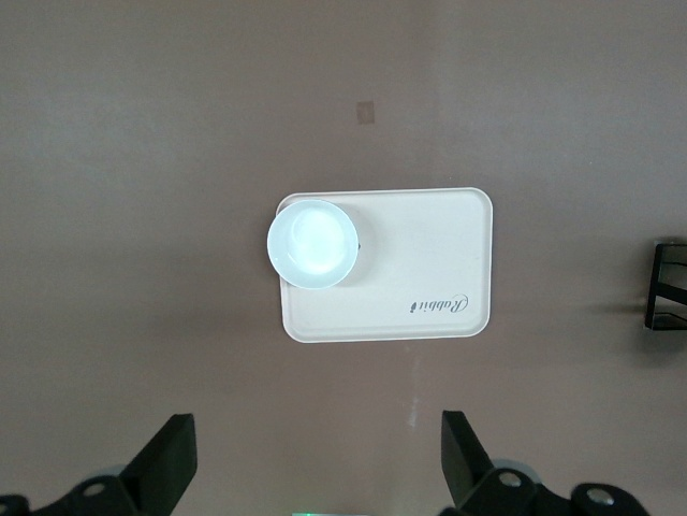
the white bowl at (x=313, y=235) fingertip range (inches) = 17
